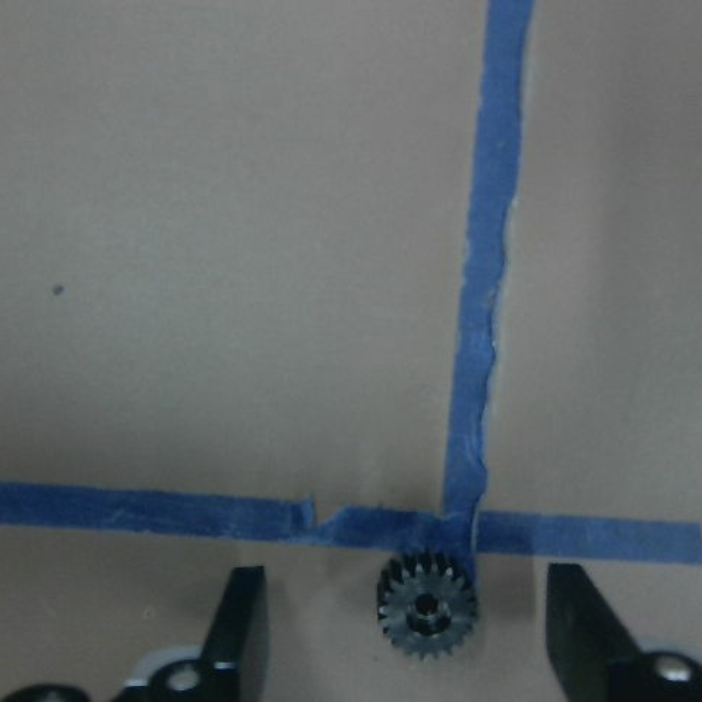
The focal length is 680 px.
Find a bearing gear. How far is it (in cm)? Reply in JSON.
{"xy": [427, 606], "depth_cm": 15.2}
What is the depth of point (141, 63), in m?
0.144
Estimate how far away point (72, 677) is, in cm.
16.0
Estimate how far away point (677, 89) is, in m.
0.145
